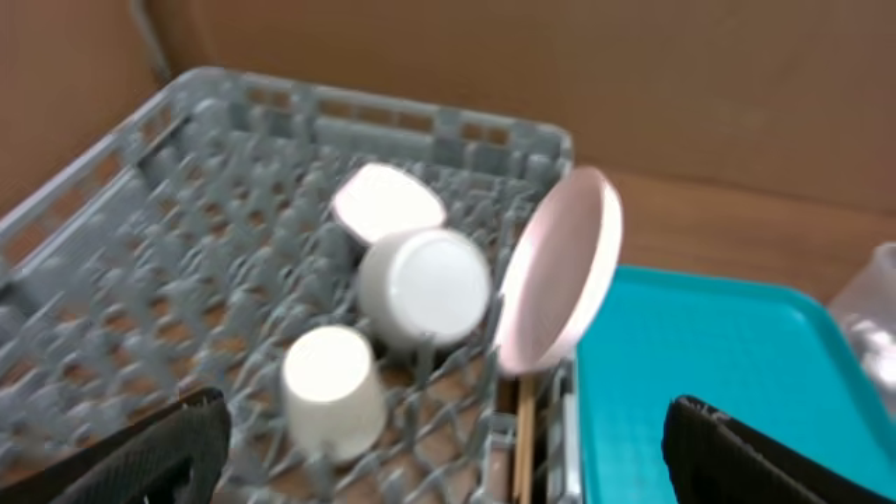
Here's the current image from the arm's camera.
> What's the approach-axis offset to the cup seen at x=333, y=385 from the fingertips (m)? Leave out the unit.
0.153
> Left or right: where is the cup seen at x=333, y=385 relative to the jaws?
left
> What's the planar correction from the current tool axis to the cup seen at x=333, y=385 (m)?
left by 0.074 / down by 0.132
